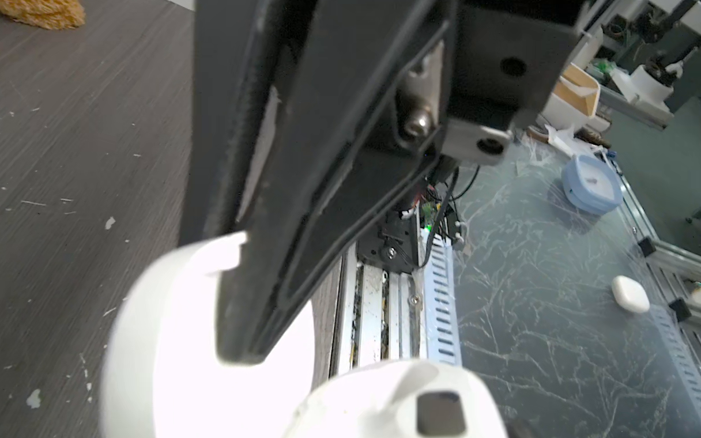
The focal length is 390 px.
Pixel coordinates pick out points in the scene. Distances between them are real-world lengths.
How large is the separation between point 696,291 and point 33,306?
87.0 cm

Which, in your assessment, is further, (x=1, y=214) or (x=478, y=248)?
(x=478, y=248)

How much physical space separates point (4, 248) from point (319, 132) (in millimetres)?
350

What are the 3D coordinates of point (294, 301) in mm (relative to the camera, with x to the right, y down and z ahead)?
(-11, 16, 82)

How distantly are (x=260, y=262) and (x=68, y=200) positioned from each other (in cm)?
35.7

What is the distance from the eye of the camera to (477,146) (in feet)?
0.370

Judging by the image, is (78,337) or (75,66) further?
(75,66)

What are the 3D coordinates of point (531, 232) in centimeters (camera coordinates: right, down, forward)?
(26.8, 1.8, 55.3)

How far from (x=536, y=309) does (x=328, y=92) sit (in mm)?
478

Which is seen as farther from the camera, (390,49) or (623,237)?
(623,237)

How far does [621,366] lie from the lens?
1.496 ft

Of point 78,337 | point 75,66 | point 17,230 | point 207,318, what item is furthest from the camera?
point 75,66

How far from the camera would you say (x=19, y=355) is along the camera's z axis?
269 mm

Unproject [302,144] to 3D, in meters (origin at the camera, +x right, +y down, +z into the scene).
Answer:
(-0.008, -0.012, 0.068)

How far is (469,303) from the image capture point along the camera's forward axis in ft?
1.413

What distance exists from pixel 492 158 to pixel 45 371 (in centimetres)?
30.9

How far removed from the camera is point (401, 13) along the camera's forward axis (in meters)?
0.064

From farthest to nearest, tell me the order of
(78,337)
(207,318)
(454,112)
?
(78,337), (454,112), (207,318)

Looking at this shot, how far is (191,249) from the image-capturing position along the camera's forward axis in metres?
0.065

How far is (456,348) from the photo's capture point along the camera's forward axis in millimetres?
389

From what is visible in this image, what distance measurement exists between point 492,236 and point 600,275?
0.618 ft

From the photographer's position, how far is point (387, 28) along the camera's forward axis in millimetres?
65

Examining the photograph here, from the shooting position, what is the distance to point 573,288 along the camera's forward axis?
51.3cm
